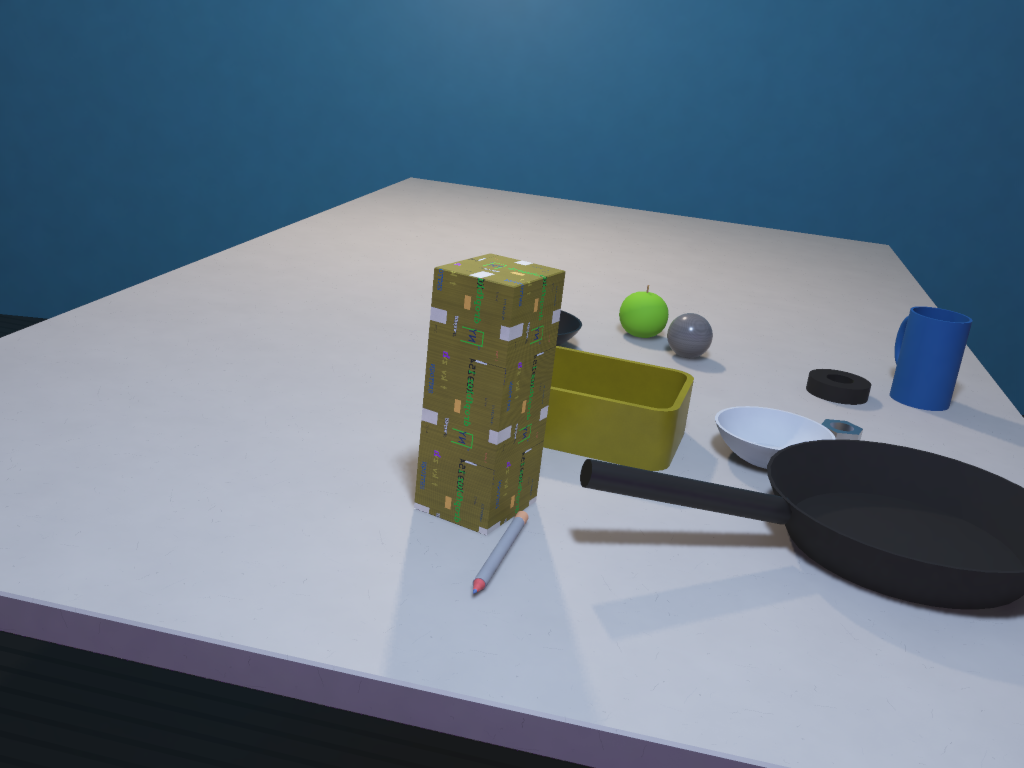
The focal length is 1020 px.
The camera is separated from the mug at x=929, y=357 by 46.4 inches.
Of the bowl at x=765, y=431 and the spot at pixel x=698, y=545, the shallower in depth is the spot at pixel x=698, y=545.
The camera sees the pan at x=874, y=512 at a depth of 35.3 inches.
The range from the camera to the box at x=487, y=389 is 29.7 inches.
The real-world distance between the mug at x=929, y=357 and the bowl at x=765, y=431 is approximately 11.0 inches.
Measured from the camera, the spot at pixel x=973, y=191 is 130.9 inches away.
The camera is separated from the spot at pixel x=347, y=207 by 78.9 inches.
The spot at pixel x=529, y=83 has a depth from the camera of 125.7 inches.
